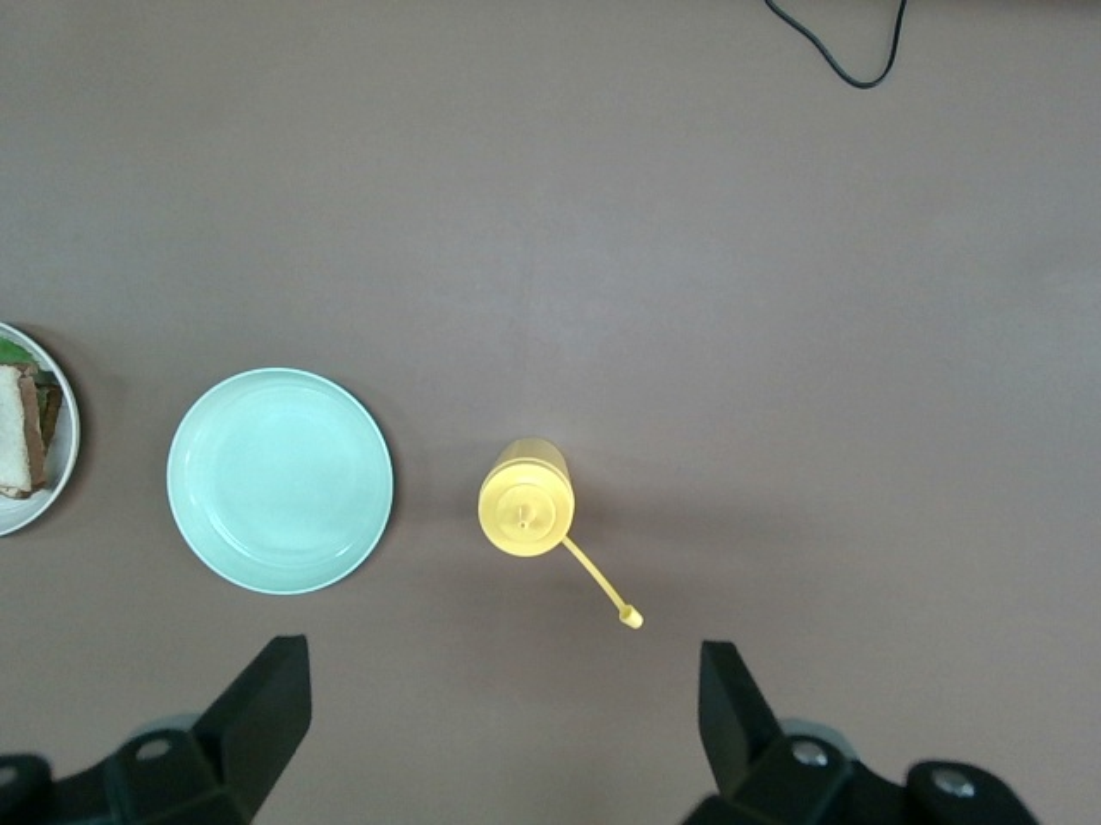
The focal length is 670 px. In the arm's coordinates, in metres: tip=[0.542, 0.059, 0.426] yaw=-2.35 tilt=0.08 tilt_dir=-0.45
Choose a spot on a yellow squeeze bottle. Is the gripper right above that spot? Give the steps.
Yellow squeeze bottle: at (525, 502)
Going straight down, the gripper lands at: (545, 494)
Gap right in the image ≈ -0.013 m
Gap up in the image ≈ -0.004 m
Image right, in the arm's axes = (cos(yaw), sin(yaw)) = (cos(-2.35), sin(-2.35)) = (-0.703, -0.711)
Image up, in the arm's axes = (-sin(yaw), cos(yaw)) = (0.711, -0.703)
Move = gap right · image right + gap up · image up = -0.013 · (-0.703, -0.711) + (-0.004) · (0.711, -0.703) = (0.006, 0.012) m
Target = tip + move = (0.542, 0.059) + (0.006, 0.012) = (0.548, 0.071) m
Distance to move = √(0.006² + 0.012²) = 0.013 m
Lined up (within 0.02 m)? 0.013 < 0.02, so yes
